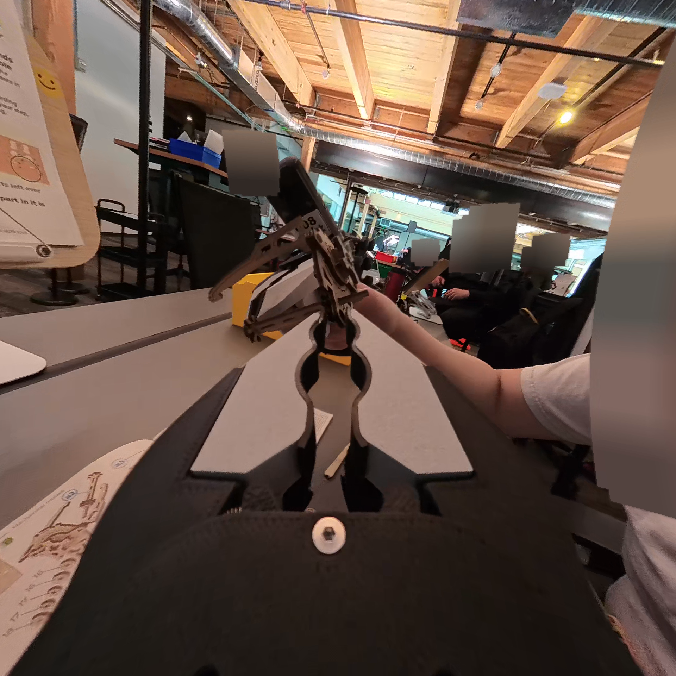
The estimated distance from the surface at x=111, y=271 to the surface at x=52, y=564 is 346.3 centimeters.
The surface at x=80, y=6 lies at roughly 340.2 centimeters from the camera.
As the crow flies, the surface at x=195, y=555 to the surface at x=524, y=153 is 658.8 centimeters.
